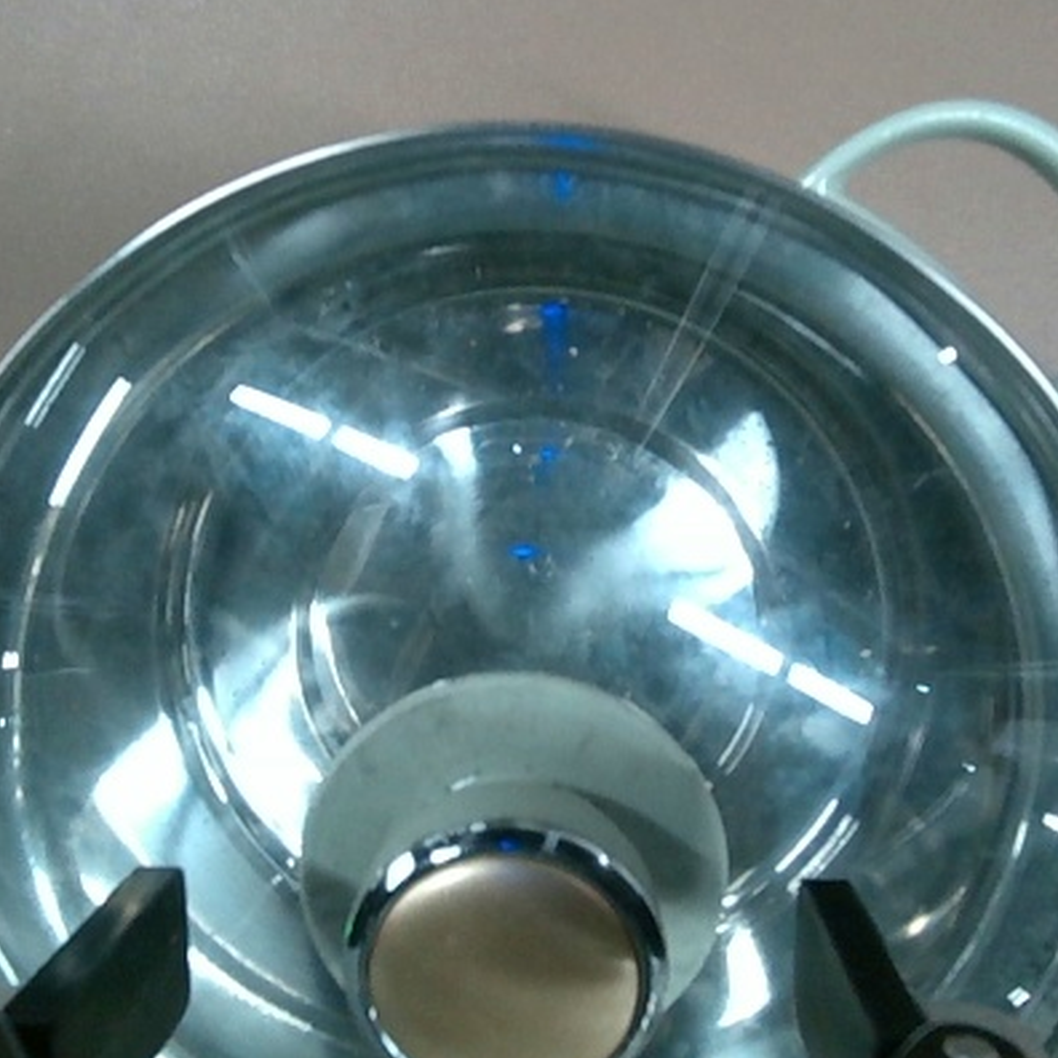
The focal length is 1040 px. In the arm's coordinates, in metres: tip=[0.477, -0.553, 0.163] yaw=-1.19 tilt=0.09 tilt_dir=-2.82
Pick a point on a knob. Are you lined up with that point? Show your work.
Knob: at (511, 971)
Spot straight below the gripper: (493, 932)
Gap right in the picture: about 0.005 m
Gap up in the picture: about 0.011 m (measured in the arm's xy plane; from this camera angle, the point appears below the landing spot)
Picture right, in the arm's axes = (cos(yaw), sin(yaw)) = (cos(-1.19), sin(-1.19)) = (0.372, -0.928)
Picture up, in the arm's axes = (-sin(yaw), cos(yaw)) = (0.928, 0.372)
Move = gap right * picture right + gap up * picture up = 0.005 * (0.372, -0.928) + 0.011 * (0.928, 0.372) = (0.012, -0.001) m
New position = tip + move = (0.477, -0.553) + (0.012, -0.001) = (0.489, -0.554) m
Length of the move = sqrt(0.012^2 + (-0.001)^2) = 0.012 m
Lined up (within 0.02 m)? 0.012 < 0.02, so yes
